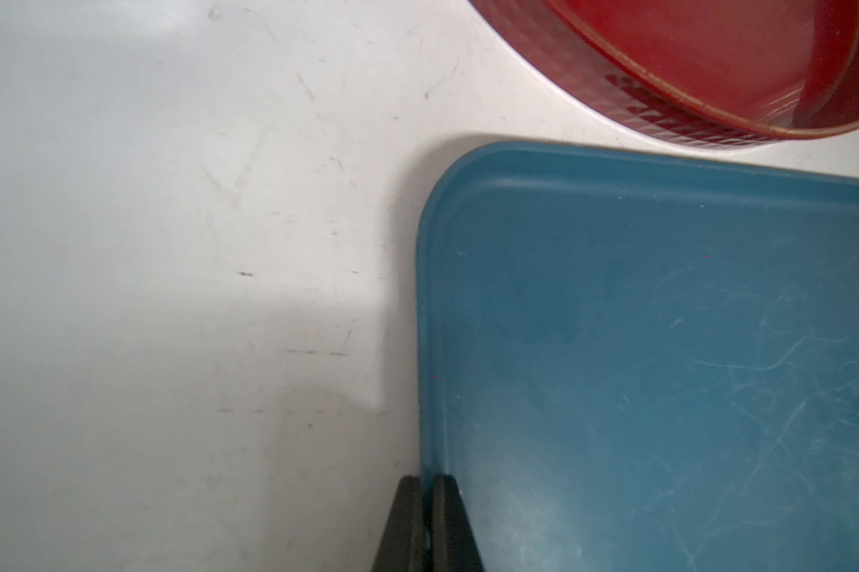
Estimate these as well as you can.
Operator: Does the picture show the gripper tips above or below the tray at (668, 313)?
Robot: The gripper tips appear below the tray at (668, 313) in the picture.
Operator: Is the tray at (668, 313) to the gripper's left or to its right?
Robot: It's right for the tray at (668, 313).
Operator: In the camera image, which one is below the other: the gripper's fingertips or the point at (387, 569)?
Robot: In the camera image, the point at (387, 569) is below the gripper's fingertips.
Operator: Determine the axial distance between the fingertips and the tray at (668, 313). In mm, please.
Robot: Around 43 mm forward.
